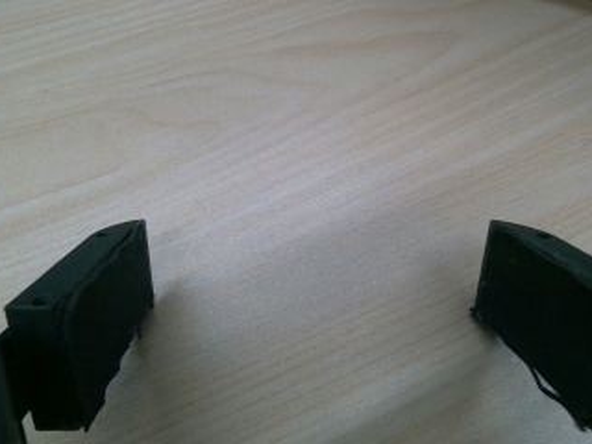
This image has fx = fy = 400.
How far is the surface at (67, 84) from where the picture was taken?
14.0 centimeters
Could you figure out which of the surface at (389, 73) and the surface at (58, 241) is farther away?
the surface at (389, 73)
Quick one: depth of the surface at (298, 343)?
10.1 centimeters
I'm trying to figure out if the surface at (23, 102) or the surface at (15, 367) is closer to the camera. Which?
the surface at (15, 367)
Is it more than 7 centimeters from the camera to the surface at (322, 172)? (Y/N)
Y
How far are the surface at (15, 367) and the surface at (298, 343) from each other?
6.1 centimeters
